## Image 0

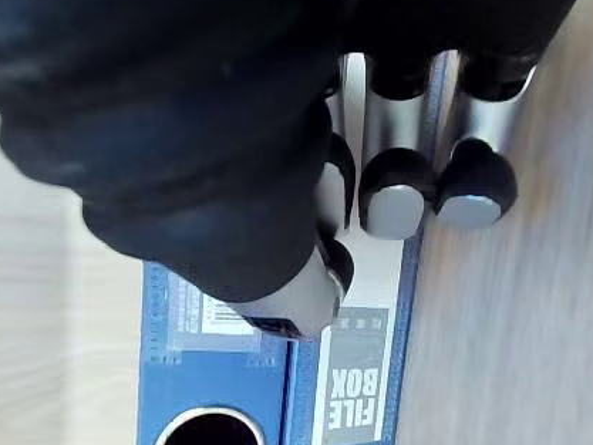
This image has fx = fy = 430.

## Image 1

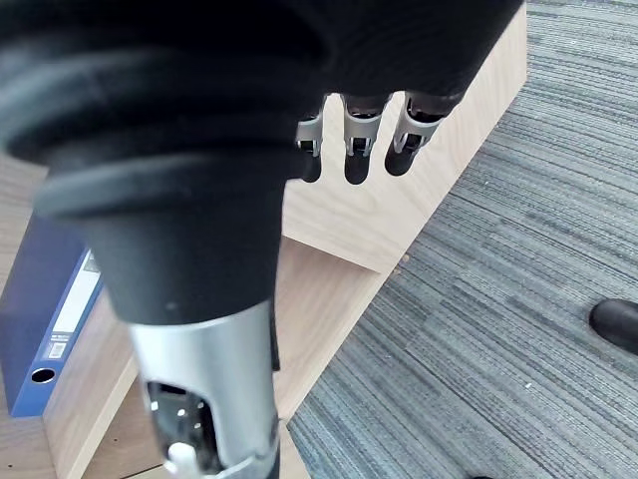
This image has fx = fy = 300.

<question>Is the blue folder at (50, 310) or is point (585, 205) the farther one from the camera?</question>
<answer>Ranking the blue folder at (50, 310) and point (585, 205) by depth, the farther comes out as point (585, 205).</answer>
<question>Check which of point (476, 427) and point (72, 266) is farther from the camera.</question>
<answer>Of point (476, 427) and point (72, 266), the one farther from the camera is point (476, 427).</answer>
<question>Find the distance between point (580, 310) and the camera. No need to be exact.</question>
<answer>The picture puts point (580, 310) at a depth of 478 mm.</answer>
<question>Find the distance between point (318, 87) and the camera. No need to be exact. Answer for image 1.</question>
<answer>The scene depth at point (318, 87) is 63 mm.</answer>
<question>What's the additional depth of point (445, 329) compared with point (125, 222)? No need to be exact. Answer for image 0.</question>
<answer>Point (445, 329) is farther from the camera than point (125, 222) by 80 mm.</answer>
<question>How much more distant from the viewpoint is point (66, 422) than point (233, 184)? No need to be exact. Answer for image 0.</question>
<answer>Measured from the camera, point (66, 422) sits behind point (233, 184) by 233 mm.</answer>
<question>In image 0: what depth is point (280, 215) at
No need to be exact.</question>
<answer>In camera coordinates, point (280, 215) has a depth of 79 mm.</answer>
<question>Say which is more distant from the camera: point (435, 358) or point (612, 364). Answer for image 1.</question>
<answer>Between point (435, 358) and point (612, 364), the one lying at greater depth is point (435, 358).</answer>
